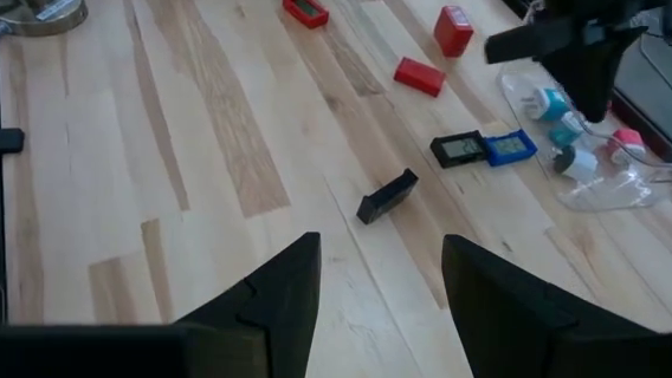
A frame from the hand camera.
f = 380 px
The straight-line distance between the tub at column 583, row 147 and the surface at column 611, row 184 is 6 centimeters.
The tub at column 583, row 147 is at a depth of 48 centimeters.
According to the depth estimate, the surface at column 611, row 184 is 46 centimeters from the camera.
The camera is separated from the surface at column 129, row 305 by 31 centimeters.
